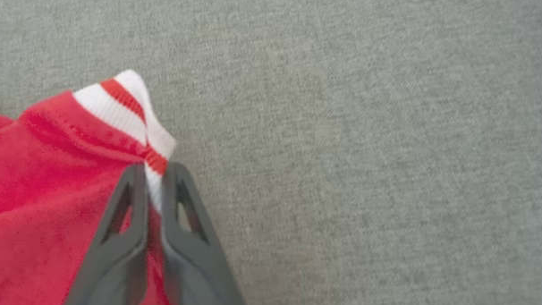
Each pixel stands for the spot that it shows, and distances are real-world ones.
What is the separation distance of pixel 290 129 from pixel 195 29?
0.206 ft

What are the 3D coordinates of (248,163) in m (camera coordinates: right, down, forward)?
(-0.008, 0.004, 0.157)

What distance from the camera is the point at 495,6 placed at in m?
0.191

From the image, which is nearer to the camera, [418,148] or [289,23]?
[418,148]

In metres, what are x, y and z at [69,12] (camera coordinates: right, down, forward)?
(-0.095, -0.068, 0.193)

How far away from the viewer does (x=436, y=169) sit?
0.158 m

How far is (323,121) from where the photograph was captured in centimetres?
16.5

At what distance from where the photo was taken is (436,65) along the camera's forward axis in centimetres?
17.7

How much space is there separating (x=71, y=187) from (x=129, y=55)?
0.072 m

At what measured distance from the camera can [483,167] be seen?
159 mm

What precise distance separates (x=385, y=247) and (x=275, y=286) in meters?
0.036

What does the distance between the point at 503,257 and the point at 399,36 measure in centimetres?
8.7

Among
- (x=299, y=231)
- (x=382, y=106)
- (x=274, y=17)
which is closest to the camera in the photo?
(x=299, y=231)

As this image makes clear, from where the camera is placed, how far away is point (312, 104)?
6.62 inches

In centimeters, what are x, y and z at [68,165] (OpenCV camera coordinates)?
(-6.5, 0.4, 13.2)

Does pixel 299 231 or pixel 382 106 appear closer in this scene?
pixel 299 231

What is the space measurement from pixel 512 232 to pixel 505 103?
0.047m

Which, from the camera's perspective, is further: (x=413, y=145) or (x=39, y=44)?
(x=39, y=44)

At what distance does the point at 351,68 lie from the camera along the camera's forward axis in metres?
0.176

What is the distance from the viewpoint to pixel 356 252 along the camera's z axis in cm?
14.5

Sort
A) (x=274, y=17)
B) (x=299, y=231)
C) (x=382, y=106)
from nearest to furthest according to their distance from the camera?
(x=299, y=231), (x=382, y=106), (x=274, y=17)

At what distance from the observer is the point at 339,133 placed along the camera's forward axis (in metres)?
0.163
